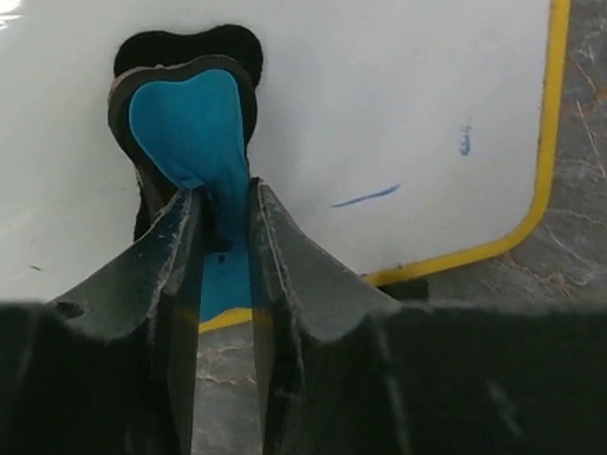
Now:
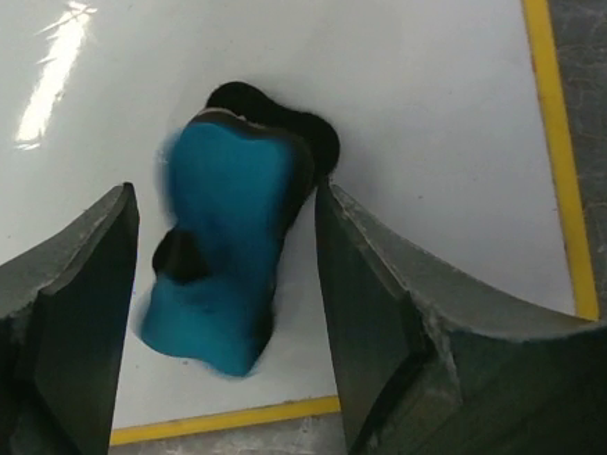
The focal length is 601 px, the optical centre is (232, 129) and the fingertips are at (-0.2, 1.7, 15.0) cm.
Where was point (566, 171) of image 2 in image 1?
[556, 74]
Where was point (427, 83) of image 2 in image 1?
out of view
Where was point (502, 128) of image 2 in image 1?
[512, 32]
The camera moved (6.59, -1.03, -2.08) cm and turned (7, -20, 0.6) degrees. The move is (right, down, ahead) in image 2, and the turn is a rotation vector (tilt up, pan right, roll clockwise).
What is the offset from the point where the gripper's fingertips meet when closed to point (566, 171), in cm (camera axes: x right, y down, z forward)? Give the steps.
In image 1: (556, 74)
Lens distortion: small
Corrected for the turn = (556, 74) rotated by (-7, 20, -0.6) degrees = (904, 137)
Disparity in x = 904 - 566 = 338 px
Pixels from centre = 904 - 232 = 672 px
Depth = (focal length * move right - pixels from centre * move ahead) / disparity = (601 * 6.59 - 672 * (-2.08)) / 338 = (3960.59 - (-1397.76)) / 338 = 5358.35 / 338 = 15.9 cm
Right of the camera = (x - centre x) * depth / focal length = (566 - 232) * 15.9 / 601 = 8.8 cm
Down from the camera = (y - centre y) * depth / focal length = (171 - 129) * 15.9 / 601 = 1.1 cm
From the fingertips = (right, down, depth) - fingertips = (8.8, 1.1, 15.9) - (-0.2, 1.7, 15.0) = (9.0, -0.6, 0.9) cm
Between the fingers? no
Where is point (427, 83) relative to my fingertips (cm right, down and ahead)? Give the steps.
In image 1: out of view, so can't triangulate
Estimated depth: about 15.8 cm
Right of the camera = (x - centre x) * depth / focal length = (427 - 232) * 15.8 / 601 = 5.1 cm
Down from the camera = (y - centre y) * depth / focal length = (83 - 129) * 15.8 / 601 = -1.2 cm
From the fingertips = (right, down, depth) - fingertips = (5.1, -1.2, 15.8) - (-0.2, 1.7, 15.0) = (5.3, -2.9, 0.8) cm
Between the fingers? no
